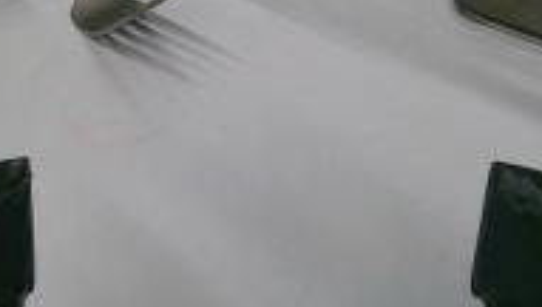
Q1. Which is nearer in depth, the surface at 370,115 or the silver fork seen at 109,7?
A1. the surface at 370,115

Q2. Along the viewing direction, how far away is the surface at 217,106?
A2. 182mm

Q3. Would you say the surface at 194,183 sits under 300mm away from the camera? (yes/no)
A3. yes

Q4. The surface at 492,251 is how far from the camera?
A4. 97mm

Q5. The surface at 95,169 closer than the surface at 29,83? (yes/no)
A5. yes

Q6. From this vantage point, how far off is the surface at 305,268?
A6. 146mm

